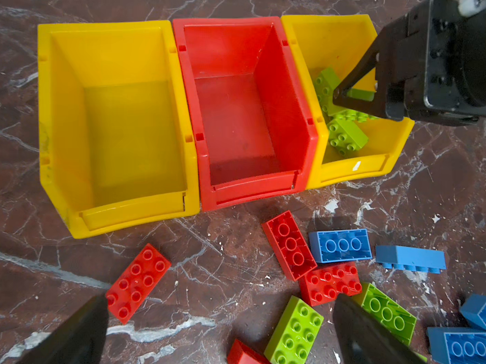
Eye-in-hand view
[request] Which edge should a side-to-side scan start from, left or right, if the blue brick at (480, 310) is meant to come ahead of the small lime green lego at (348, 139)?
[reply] right
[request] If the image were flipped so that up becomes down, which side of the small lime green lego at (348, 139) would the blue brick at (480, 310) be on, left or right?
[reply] right
